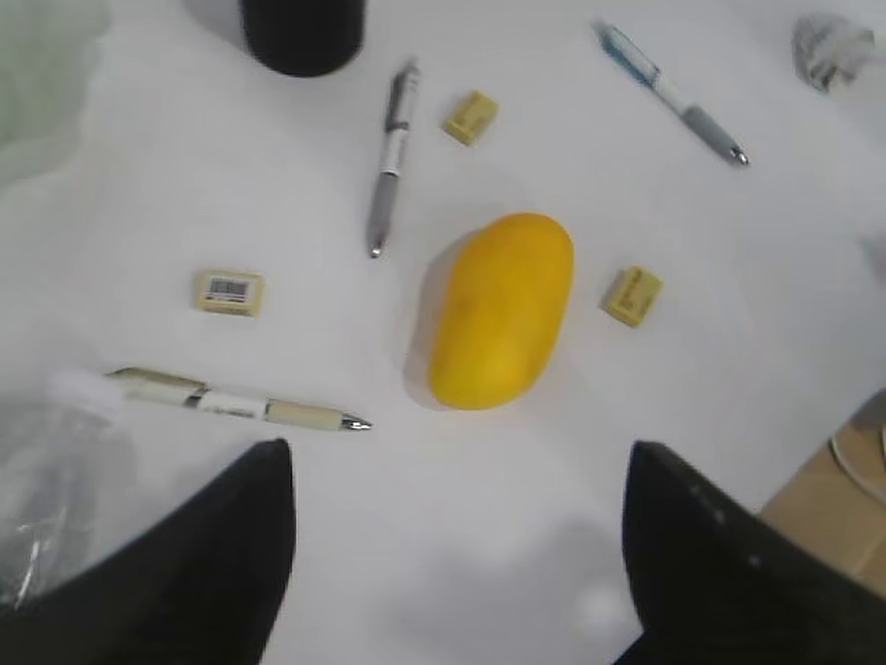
Q1. What depth does the camera see the mango near (501, 309) at, in millimetres? Digits only.
A1. 343

Q2. need width of the mango near (501, 309)
Report lengths in millimetres. Digits only.
A2. 63

Q3. What size is the mango near (501, 309) along its longest edge, in millimetres? Digits only.
A3. 112

